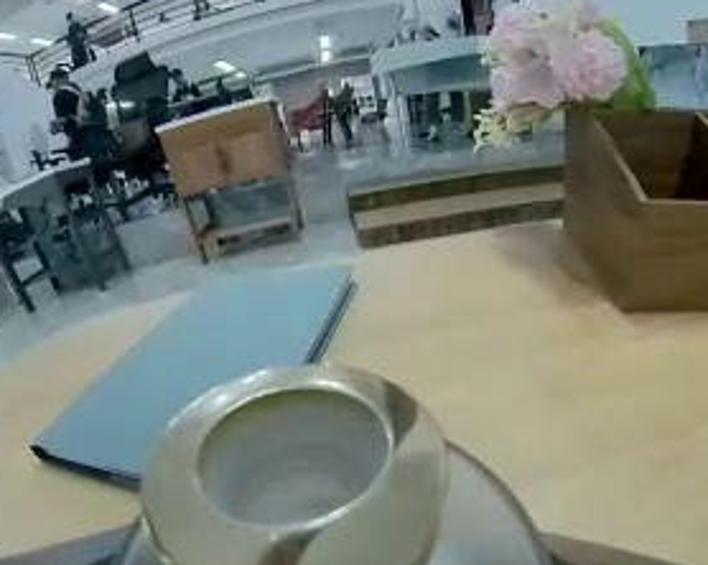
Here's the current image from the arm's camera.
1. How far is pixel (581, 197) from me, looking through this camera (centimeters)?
The camera is 28.0 cm from pixel (581, 197).
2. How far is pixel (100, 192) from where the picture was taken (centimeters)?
About 233.9 cm.
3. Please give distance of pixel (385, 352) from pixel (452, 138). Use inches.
They're about 133.5 in apart.
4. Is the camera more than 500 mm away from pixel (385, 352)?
no
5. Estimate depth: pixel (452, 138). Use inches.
Approximately 127.6 in.
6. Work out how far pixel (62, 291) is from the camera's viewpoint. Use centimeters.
Depth: 230.3 cm.
